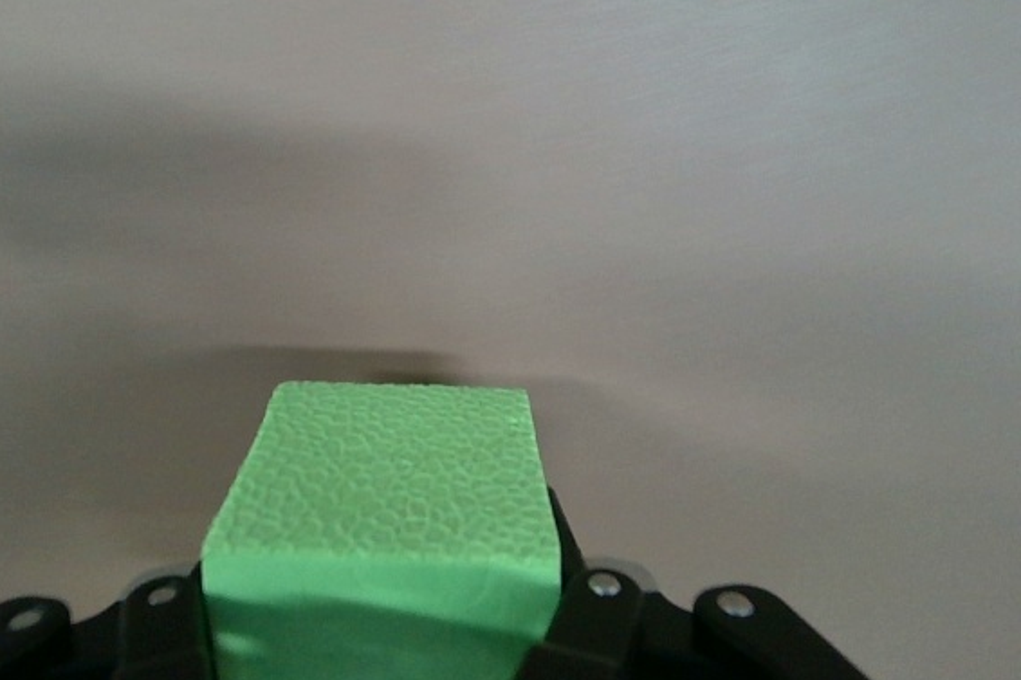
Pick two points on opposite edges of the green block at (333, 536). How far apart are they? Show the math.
Real size ≈ 5.5 cm
Edge pixels: (206, 536), (556, 536)
Apparent size = 556 − 206 = 350 px
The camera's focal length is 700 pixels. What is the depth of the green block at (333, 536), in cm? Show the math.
Distance = focal length × real size / apparent size = 700 × 5.5 / 350 = 11.0 cm
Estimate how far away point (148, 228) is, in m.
0.18
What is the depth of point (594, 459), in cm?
20.1
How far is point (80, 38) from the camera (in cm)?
16.9
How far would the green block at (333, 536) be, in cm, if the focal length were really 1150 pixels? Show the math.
Distance = focal length × real size / apparent size = 1150 × 5.5 / 350 = 18.1 cm
